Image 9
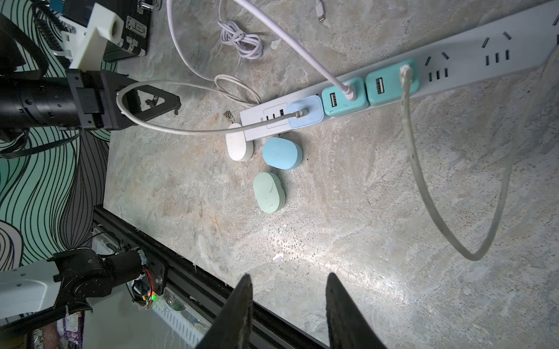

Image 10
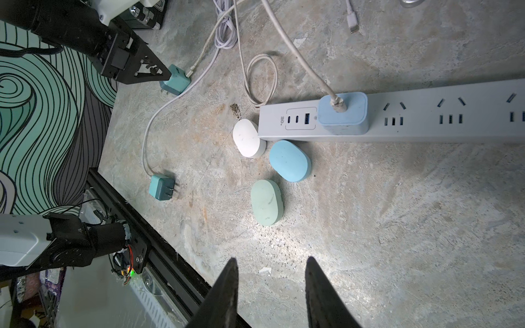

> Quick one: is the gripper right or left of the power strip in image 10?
Left.
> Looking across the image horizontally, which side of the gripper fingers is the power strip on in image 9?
Right.
